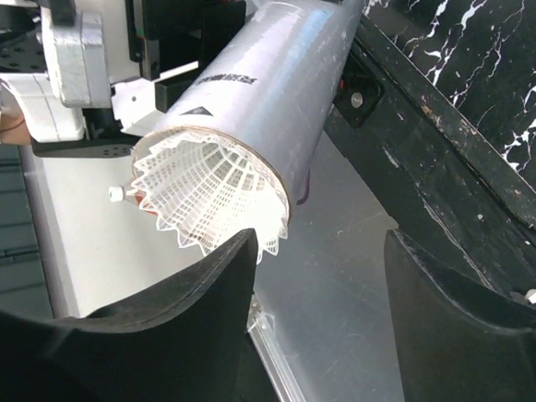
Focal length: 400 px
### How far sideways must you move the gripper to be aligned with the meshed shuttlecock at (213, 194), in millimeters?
The arm's lateral step to align the jaws with the meshed shuttlecock at (213, 194) is 47 mm left.

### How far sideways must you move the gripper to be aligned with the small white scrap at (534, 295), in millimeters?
The arm's lateral step to align the jaws with the small white scrap at (534, 295) is 205 mm right.

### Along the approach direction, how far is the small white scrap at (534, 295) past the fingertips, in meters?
Moving straight along its axis, the tool tip reaches the level of the small white scrap at (534, 295) after 0.087 m.

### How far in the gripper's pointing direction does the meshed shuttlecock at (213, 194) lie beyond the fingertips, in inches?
Ignoring sideways offset, the meshed shuttlecock at (213, 194) is ahead of the fingertips along the gripper's axis by 1.1 in.

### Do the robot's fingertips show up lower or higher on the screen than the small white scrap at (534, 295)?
In the 2D image, the robot's fingertips appear higher than the small white scrap at (534, 295).

